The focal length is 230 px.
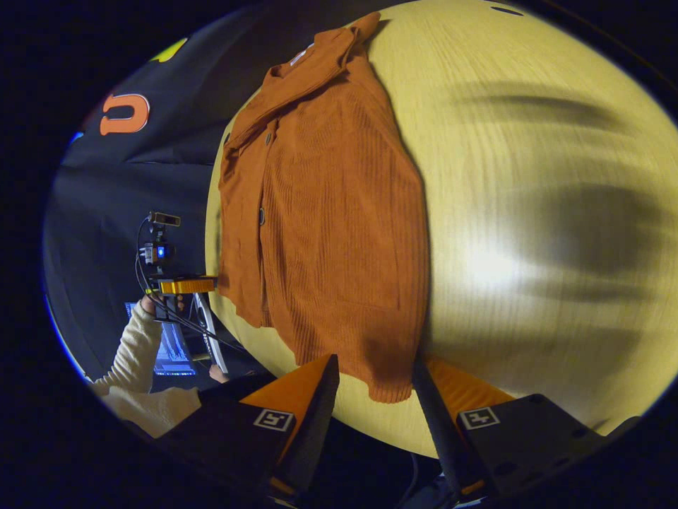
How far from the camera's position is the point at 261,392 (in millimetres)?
89

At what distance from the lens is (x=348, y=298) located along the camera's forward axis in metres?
0.17

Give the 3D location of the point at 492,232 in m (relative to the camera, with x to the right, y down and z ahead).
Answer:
(0.084, -0.015, 0.103)

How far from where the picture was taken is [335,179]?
18.2 centimetres

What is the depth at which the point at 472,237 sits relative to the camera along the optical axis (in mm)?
112

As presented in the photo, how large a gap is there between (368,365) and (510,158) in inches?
7.12

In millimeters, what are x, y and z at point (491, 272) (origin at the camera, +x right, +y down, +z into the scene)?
(83, 11, 104)

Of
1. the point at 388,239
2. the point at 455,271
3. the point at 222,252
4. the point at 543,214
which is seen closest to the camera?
the point at 543,214

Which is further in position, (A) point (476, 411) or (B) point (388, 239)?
(B) point (388, 239)

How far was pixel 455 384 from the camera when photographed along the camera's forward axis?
0.272 feet

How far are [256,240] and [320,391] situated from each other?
0.24 meters

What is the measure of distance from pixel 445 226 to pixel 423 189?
3.3 cm

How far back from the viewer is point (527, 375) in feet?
0.26

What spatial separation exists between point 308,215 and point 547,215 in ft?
0.62

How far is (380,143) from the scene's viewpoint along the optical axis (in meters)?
0.15

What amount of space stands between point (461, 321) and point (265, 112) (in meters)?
0.36

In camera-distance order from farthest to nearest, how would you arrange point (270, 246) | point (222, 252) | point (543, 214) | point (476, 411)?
point (222, 252) → point (270, 246) → point (543, 214) → point (476, 411)

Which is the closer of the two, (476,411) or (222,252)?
(476,411)

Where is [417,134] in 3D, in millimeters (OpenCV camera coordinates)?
(52, -99, 134)

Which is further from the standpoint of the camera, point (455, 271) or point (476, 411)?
point (455, 271)

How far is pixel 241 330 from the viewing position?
1.397 feet

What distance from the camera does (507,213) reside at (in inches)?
3.77

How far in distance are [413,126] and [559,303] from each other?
16.4cm
